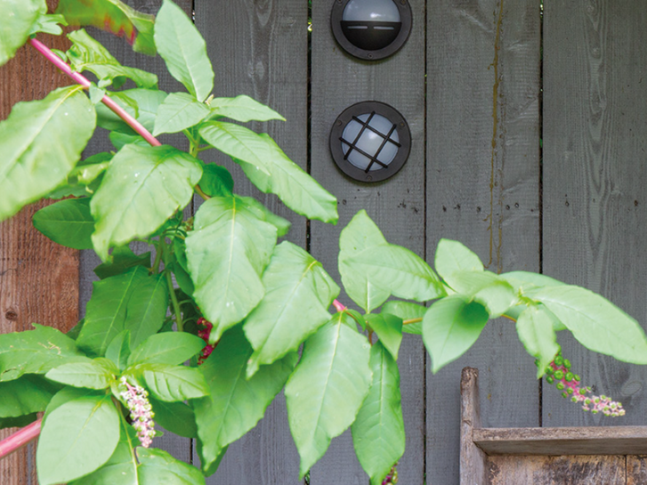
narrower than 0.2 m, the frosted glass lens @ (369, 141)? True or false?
True.
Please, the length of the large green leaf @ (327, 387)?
0.148 m.
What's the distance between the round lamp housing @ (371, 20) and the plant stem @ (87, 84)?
0.667 m.
